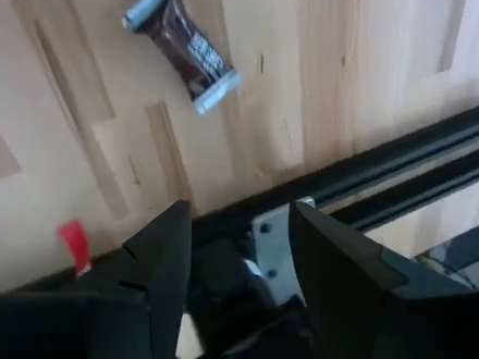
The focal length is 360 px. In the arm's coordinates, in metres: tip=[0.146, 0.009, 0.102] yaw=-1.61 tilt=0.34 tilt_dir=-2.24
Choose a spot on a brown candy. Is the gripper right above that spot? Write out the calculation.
Brown candy: pixel (182, 46)
Spot straight below the gripper: (178, 91)
Gap right in the picture ≈ 0.001 m
Gap up in the picture ≈ 0.029 m
Picture right, in the arm's axes = (cos(yaw), sin(yaw)) = (cos(-1.61), sin(-1.61)) = (-0.039, -0.999)
Picture up, in the arm's axes = (-sin(yaw), cos(yaw)) = (0.999, -0.039)
Move = gap right × picture right + gap up × picture up = 0.001 × (-0.039, -0.999) + 0.029 × (0.999, -0.039) = (0.029, -0.002) m
New position = tip + move = (0.146, 0.009) + (0.029, -0.002) = (0.175, 0.007) m
Length of the move = √(0.029² + (-0.002)²) = 0.029 m
Lined up (within 0.02 m)? 0.029 ≥ 0.02, so no
